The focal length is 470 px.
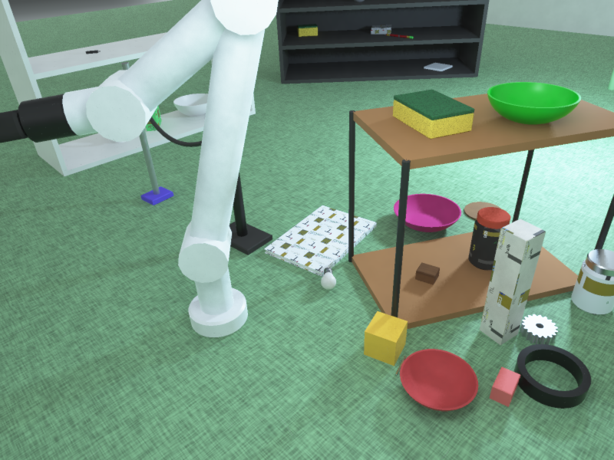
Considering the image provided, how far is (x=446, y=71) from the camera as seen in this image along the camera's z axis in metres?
2.066

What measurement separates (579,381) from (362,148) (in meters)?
0.920

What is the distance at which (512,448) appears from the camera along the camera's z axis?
609 mm

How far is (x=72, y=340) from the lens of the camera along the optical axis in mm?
807

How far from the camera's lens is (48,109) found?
2.026 feet

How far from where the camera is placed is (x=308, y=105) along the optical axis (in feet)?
5.929

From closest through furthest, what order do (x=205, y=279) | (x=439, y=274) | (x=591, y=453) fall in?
(x=591, y=453) < (x=205, y=279) < (x=439, y=274)

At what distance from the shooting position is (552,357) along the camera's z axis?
2.355ft

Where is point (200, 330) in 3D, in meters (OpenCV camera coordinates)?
(-0.178, 0.168, 0.790)

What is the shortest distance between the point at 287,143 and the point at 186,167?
1.065 ft

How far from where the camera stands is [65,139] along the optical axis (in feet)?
5.283

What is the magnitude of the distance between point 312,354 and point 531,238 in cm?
36.9

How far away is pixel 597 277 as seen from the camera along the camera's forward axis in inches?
30.08

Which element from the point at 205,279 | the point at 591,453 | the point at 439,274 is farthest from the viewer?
the point at 439,274

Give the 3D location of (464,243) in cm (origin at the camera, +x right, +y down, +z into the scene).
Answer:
(32.5, 2.8, 97.3)

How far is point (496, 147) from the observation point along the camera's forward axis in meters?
0.647

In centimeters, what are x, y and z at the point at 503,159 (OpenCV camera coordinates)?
(55.4, -19.8, 132.9)

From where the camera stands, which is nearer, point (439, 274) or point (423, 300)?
point (423, 300)

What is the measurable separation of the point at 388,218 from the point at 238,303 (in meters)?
0.443

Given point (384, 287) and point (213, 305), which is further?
point (384, 287)

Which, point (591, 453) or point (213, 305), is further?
point (213, 305)

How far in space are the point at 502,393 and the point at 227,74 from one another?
1.844ft

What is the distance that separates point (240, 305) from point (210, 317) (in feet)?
0.177
